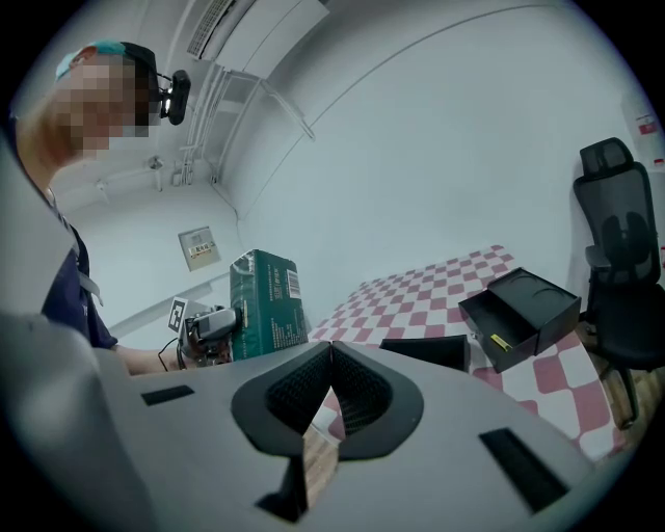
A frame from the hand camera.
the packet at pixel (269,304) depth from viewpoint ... 19.3 cm
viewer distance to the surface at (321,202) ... 127.0 cm
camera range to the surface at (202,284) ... 174.3 cm
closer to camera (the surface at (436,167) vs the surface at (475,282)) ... the surface at (475,282)
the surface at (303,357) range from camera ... 8.2 cm
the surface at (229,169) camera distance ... 194.6 cm
